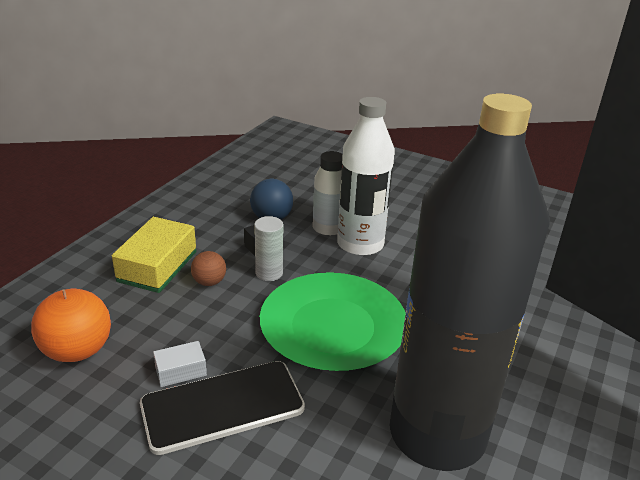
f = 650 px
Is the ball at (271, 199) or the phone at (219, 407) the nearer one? the phone
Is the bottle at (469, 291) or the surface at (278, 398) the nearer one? the bottle at (469, 291)
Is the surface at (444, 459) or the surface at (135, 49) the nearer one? the surface at (444, 459)
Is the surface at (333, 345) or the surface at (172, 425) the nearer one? the surface at (172, 425)
